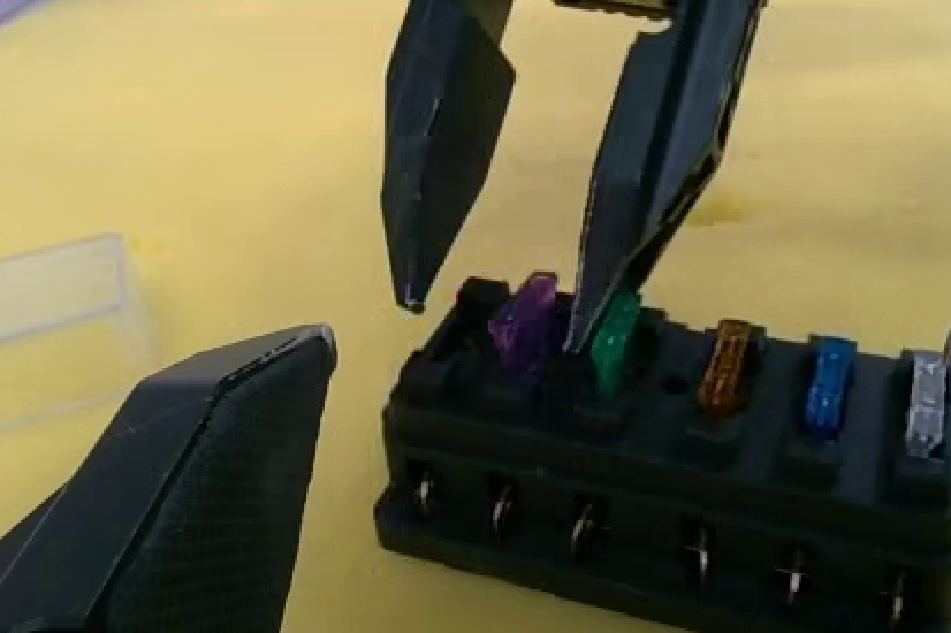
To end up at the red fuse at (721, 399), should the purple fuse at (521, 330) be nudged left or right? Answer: Right.
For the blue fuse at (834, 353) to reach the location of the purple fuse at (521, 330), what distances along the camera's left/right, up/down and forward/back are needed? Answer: Left: 2 in; up: 0 in; forward: 0 in.
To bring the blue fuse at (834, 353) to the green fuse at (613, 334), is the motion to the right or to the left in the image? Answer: Left.
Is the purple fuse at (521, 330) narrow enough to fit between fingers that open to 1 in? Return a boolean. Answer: True
